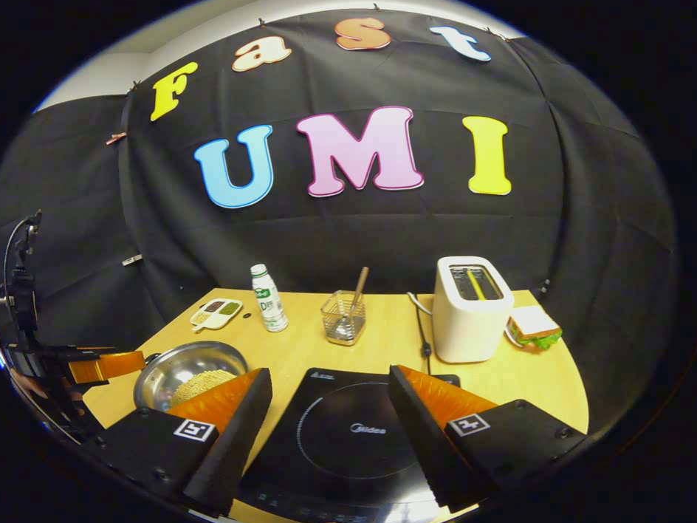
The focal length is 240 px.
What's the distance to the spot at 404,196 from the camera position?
71.5 cm
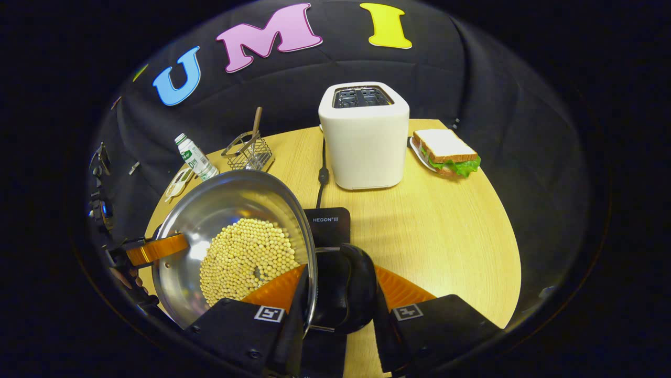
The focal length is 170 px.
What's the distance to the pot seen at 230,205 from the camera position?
20.9 cm
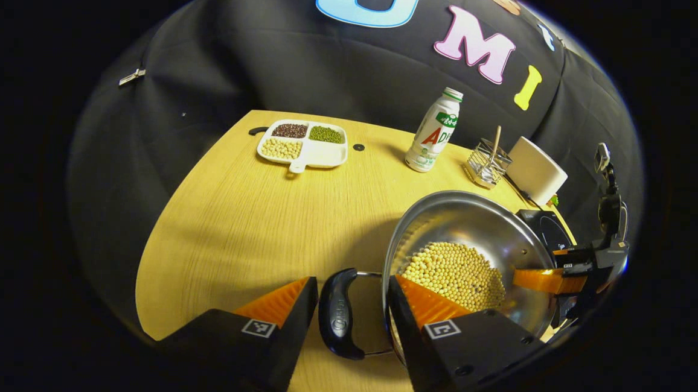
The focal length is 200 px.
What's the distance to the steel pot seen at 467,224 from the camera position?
22.7 cm
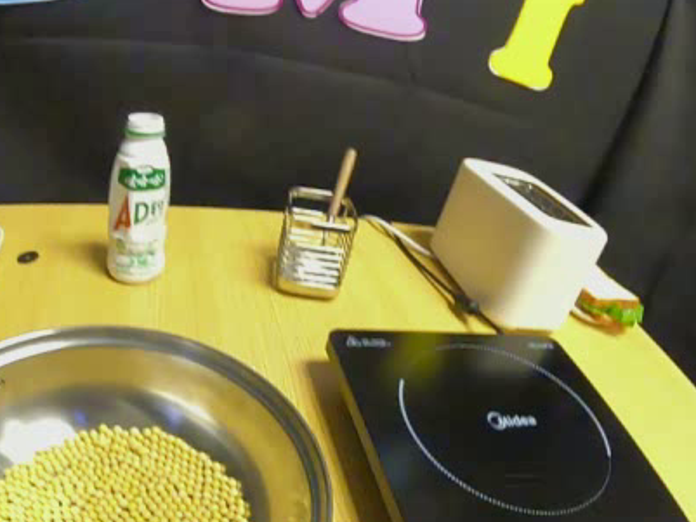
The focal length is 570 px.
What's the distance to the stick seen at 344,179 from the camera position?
67.9 cm
